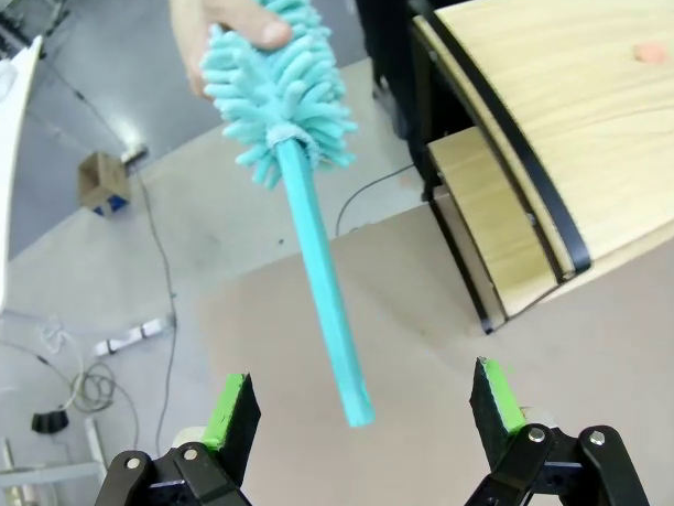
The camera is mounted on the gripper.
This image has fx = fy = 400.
[request] Camera-to-point at (x=600, y=215) range? Use a full sentence.
[reply] Along the camera's viewing axis, the point at (x=600, y=215) is 0.18 metres out.
[request] What distance separates the point at (x=667, y=333) from the point at (x=587, y=210)? Use a full sentence.
[reply] The distance separating the point at (x=667, y=333) and the point at (x=587, y=210) is roughly 0.44 metres.
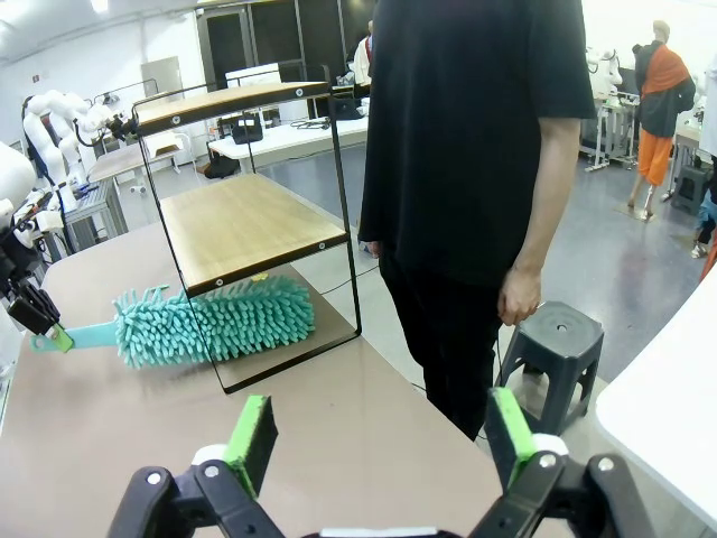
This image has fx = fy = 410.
[request] Camera-to-point at (x=582, y=256) range? Use a full sentence.
[reply] Along the camera's viewing axis, the point at (x=582, y=256) is 2.17 metres out.
[request] What distance separates the point at (x=503, y=511) from the point at (x=140, y=501)? Use a full sentence.
[reply] The distance separating the point at (x=503, y=511) and the point at (x=140, y=501) is roughly 0.09 metres.
